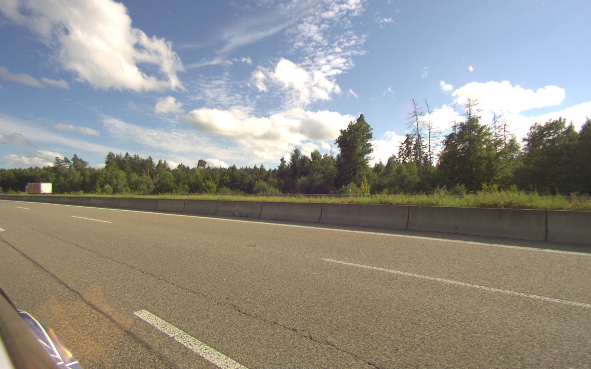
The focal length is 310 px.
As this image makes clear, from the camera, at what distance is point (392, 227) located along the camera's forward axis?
1020 cm

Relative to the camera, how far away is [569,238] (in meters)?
7.34

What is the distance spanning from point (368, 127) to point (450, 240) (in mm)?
73957

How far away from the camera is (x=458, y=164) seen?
60.3 metres

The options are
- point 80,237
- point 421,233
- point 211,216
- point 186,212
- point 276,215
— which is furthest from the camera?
point 186,212

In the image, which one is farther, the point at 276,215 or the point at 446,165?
the point at 446,165

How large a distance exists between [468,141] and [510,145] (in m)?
12.0

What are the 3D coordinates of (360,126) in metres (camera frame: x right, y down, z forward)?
(17.83, -14.13, 78.58)

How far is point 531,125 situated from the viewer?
52.4m

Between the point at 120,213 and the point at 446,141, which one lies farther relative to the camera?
the point at 446,141

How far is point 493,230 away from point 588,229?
1884 millimetres

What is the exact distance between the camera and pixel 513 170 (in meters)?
54.1

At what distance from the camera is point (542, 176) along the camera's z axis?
54.8 meters

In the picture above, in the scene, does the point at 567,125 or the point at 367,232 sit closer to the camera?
the point at 367,232

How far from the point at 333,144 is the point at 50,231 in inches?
2803

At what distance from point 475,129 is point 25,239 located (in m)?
68.1

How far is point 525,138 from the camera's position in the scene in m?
52.7

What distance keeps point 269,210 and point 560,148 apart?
57.2 meters

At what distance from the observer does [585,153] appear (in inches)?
1934

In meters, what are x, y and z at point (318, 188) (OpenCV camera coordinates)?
(6.49, 1.26, 73.62)

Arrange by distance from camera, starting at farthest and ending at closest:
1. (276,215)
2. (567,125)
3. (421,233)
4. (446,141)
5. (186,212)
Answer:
1. (446,141)
2. (567,125)
3. (186,212)
4. (276,215)
5. (421,233)

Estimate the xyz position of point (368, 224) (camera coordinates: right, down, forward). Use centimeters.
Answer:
(273, 141, 1076)

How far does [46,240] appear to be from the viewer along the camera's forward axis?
9285 mm
